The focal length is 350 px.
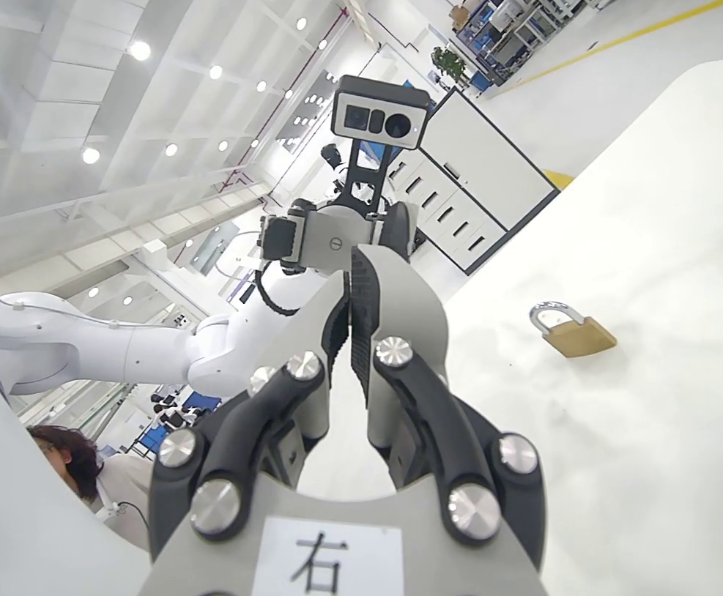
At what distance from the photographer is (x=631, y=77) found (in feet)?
7.382

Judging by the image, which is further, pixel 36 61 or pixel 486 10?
pixel 486 10

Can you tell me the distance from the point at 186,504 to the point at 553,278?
1.427ft

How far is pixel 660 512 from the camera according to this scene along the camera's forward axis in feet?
0.650

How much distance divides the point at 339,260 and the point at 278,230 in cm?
4.4

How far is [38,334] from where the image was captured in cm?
44.2

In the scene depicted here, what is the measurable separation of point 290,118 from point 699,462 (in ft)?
22.012

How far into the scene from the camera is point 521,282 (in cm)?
46.3

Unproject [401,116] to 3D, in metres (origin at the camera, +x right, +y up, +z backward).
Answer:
(0.028, 0.123, -0.232)

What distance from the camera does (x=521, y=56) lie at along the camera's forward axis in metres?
5.033

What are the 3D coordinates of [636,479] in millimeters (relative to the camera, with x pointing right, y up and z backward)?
(163, -107, -220)

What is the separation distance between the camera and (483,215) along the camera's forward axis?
85.58 inches

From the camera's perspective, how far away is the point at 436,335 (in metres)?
0.100

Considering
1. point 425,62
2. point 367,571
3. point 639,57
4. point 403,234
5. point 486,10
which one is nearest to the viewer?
point 367,571

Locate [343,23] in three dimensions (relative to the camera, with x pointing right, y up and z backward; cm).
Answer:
(-28.0, 473.4, -561.5)

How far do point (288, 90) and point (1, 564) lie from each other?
691.2 centimetres

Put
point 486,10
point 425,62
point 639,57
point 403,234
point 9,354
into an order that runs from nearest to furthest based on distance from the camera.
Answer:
point 403,234, point 9,354, point 639,57, point 486,10, point 425,62

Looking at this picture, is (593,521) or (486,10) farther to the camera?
(486,10)

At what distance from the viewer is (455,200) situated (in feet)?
7.019

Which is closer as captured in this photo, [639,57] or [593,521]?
[593,521]

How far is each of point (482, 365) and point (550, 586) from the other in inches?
8.82

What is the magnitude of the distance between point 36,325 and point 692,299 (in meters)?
0.716

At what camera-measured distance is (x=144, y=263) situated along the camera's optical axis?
4.474 meters
